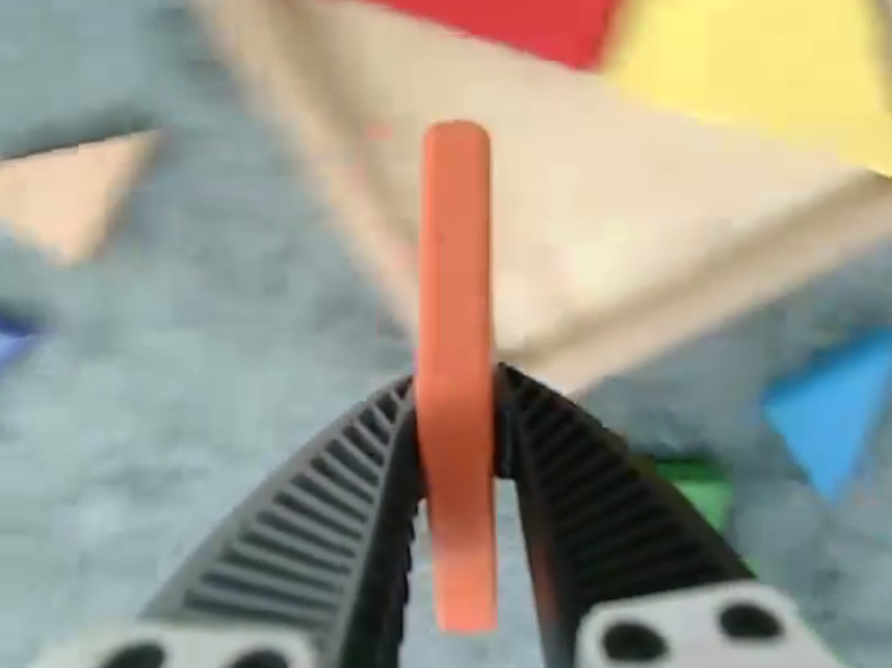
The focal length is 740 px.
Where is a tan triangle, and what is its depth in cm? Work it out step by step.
Location: (74, 190)
Edge pixels: (72, 147), (94, 253)
Span in the image = √((94 - 72)² + (253 - 147)²) = 108 px
True span ≈ 2.3 cm
Depth = focal length · true span / span in the image = 740 · 2.3 / 108 = 15.8 cm
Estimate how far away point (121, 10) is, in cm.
15.4
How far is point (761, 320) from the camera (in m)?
0.178
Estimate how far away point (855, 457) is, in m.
0.184
